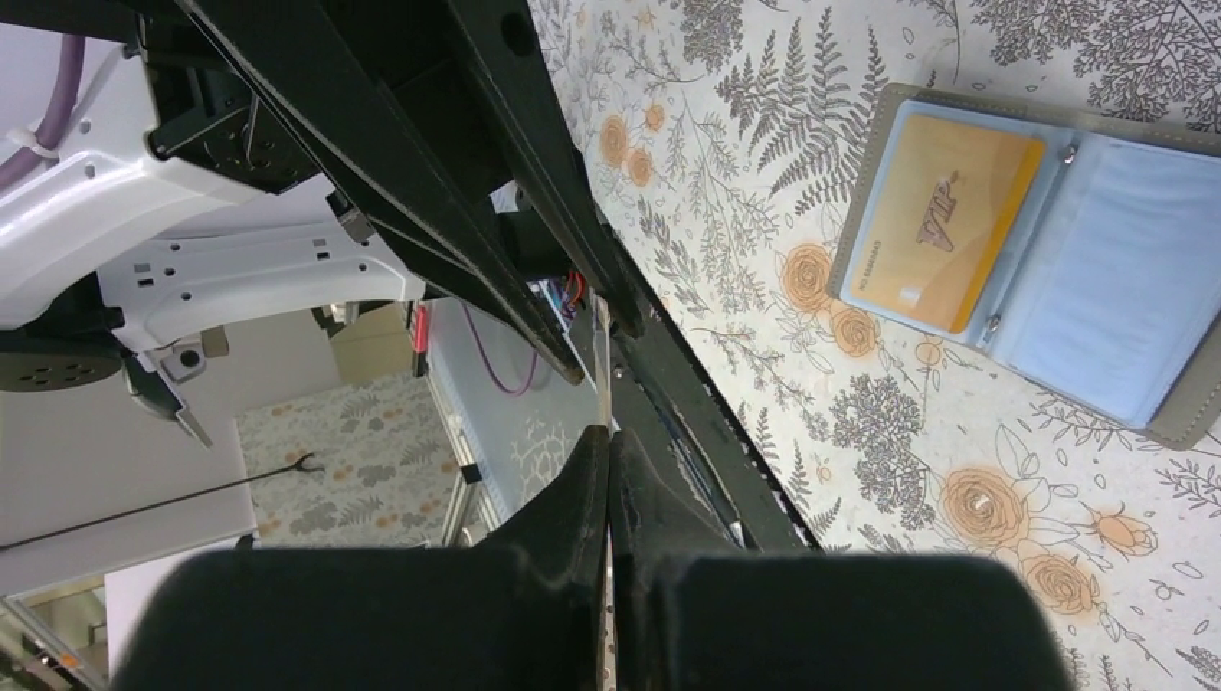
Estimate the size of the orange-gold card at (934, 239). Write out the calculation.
Actual span ≈ 8.4 cm
Edge pixels: (907, 315), (976, 126)
Span in pixels = sqrt((976 - 907)^2 + (315 - 126)^2) = 201 px
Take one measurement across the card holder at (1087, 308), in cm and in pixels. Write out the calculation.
Actual span ≈ 10.4 cm
Edge pixels: (1019, 373), (1072, 111)
Span in pixels = sqrt((1072 - 1019)^2 + (373 - 111)^2) = 267 px
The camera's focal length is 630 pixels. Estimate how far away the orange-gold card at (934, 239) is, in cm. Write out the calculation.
Depth = focal length * actual span / span in pixels = 630 * 8.4 / 201 = 26.3 cm
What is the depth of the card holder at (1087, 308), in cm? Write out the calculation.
Depth = focal length * actual span / span in pixels = 630 * 10.4 / 267 = 24.5 cm
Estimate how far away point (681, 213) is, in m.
0.44
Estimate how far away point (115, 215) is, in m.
0.28
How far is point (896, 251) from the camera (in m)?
0.28
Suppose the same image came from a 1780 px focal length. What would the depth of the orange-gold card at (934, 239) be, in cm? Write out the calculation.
Depth = focal length * actual span / span in pixels = 1780 * 8.4 / 201 = 74.4 cm
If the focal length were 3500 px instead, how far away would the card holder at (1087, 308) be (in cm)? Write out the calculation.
Depth = focal length * actual span / span in pixels = 3500 * 10.4 / 267 = 136.3 cm
